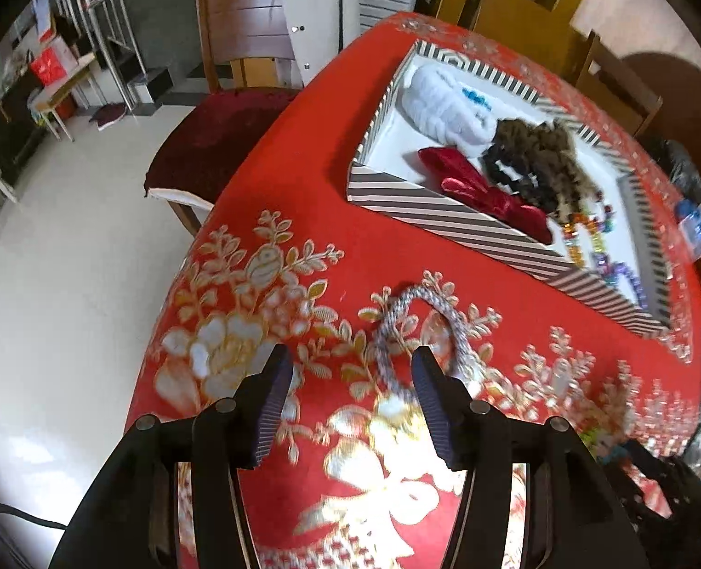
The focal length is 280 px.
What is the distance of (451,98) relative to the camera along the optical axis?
0.526ft

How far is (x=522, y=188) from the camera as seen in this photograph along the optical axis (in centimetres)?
16.9

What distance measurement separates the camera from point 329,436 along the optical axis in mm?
128

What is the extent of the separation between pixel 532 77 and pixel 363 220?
0.46 m

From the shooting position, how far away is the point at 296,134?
19.1cm

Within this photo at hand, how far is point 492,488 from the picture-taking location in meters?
0.05

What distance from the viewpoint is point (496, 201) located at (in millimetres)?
158

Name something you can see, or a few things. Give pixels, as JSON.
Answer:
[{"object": "silver beaded bracelet", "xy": [437, 316]}]

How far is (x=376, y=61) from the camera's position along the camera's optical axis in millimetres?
246

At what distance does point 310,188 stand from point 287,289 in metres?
0.07

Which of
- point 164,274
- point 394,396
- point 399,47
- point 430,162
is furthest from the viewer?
point 164,274

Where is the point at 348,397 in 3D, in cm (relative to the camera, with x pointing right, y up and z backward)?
(-0.1, -5.7, -13.6)

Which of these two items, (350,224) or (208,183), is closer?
(350,224)

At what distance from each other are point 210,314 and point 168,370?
4.2 centimetres

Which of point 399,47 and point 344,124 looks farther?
point 399,47

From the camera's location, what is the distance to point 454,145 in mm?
187

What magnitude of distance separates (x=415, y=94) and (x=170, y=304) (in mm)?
224

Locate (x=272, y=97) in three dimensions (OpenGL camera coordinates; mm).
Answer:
(-220, 529, -654)
